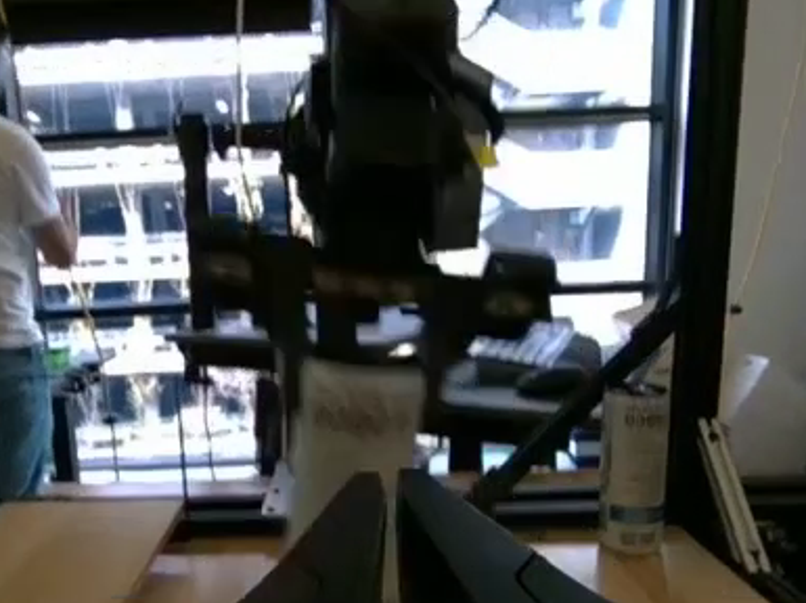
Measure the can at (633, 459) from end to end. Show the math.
Real size ≈ 15.3 cm
Edges: (630, 551), (637, 388)
Size in pixels = √((637 - 630)² + (551 - 388)²) = 163 px
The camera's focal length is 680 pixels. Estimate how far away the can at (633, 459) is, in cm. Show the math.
Distance from the camera = focal length · real size / size in pixels = 680 · 15.3 / 163 = 63.8 cm
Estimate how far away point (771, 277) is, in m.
2.958
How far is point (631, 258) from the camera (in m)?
3.399
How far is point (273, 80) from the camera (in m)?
2.968
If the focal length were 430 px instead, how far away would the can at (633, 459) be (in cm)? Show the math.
Distance from the camera = focal length · real size / size in pixels = 430 · 15.3 / 163 = 40.4 cm
